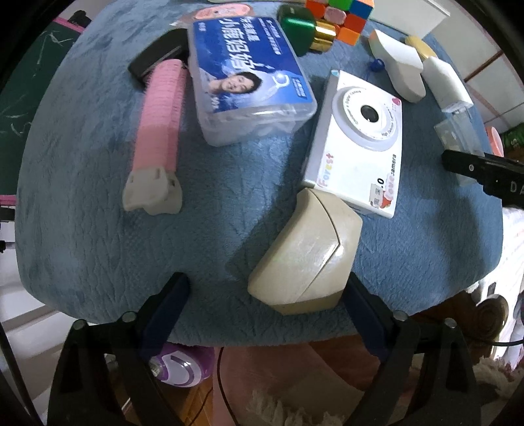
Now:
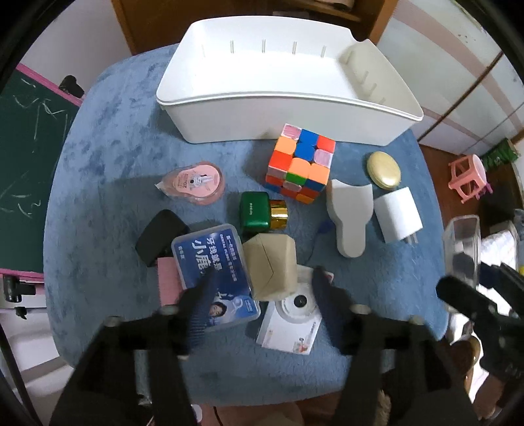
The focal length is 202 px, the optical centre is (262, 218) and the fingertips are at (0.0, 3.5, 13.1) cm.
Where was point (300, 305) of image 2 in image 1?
[370, 119]
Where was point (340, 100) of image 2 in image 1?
out of view
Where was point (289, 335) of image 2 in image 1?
[361, 169]
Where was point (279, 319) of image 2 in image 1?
[342, 137]
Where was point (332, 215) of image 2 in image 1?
[381, 56]
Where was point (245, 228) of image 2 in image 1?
[286, 26]
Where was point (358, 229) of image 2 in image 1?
[415, 73]
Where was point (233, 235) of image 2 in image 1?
[275, 22]
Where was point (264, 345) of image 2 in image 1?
[319, 184]
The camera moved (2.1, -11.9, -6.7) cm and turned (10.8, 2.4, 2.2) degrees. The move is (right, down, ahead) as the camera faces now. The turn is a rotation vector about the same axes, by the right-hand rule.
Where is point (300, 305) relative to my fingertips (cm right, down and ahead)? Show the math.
Same point in image 1: (370, 119)
Lens distortion: too large to triangulate
Estimated depth ≈ 17.0 cm
Right of the camera ≈ 3.4 cm
Down from the camera ≈ 7.9 cm
From the fingertips = (right, down, depth) − fingertips = (3.4, 7.9, 17.0) − (0.0, 3.5, 13.1) = (3.4, 4.4, 3.9) cm
Would closing now pinch that exact spot? no
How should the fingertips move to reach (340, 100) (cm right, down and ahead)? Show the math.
Same point in image 1: out of view, so can't triangulate
Estimated depth ≈ 15.6 cm
Right of the camera ≈ 7.3 cm
Down from the camera ≈ -11.2 cm
From the fingertips = (right, down, depth) − fingertips = (7.3, -11.2, 15.6) − (0.0, 3.5, 13.1) = (7.3, -14.7, 2.5) cm
Would closing now pinch that exact spot? no
